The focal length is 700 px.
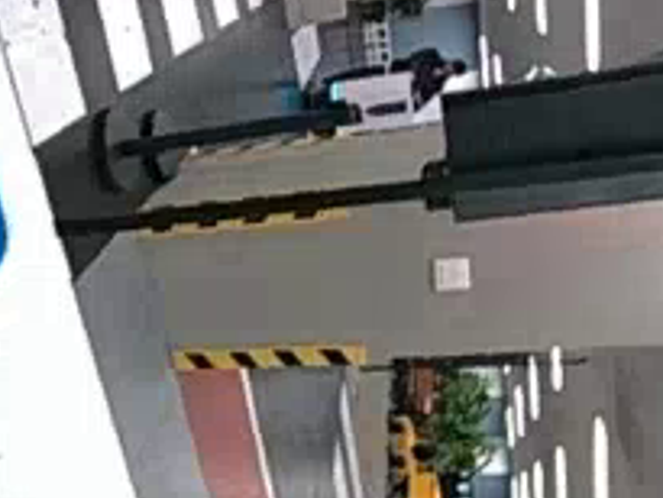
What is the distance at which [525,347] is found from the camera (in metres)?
2.757

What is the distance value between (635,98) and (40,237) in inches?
58.13

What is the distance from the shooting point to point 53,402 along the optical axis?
63.7cm

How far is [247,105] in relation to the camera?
4643 millimetres

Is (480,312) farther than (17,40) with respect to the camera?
Yes

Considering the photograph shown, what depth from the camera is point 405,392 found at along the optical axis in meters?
11.322

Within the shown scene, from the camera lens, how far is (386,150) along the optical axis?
2996 mm

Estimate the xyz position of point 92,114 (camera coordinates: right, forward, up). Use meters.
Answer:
(-0.856, 2.390, 0.480)

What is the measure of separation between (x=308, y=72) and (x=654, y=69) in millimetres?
5814

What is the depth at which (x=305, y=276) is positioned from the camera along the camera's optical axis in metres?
2.713

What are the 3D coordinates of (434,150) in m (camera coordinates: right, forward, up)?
(0.407, 2.900, 0.403)

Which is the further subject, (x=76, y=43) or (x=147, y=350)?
(x=147, y=350)

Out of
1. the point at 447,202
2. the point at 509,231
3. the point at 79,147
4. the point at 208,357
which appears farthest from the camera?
the point at 208,357

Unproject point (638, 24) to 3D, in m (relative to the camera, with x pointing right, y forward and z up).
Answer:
(2.170, 5.231, 1.618)

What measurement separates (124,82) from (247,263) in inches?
34.31

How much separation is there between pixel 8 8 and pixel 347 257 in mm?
1459

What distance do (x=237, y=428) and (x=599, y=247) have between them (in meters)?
2.145

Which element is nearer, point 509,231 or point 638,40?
point 509,231

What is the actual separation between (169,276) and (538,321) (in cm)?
139.8

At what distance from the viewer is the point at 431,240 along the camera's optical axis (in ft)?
8.585

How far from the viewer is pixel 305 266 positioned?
2696 millimetres

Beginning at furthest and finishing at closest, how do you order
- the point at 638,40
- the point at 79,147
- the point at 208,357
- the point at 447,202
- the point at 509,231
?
the point at 638,40 > the point at 208,357 > the point at 509,231 > the point at 79,147 > the point at 447,202

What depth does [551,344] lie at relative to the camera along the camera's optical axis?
107.90 inches
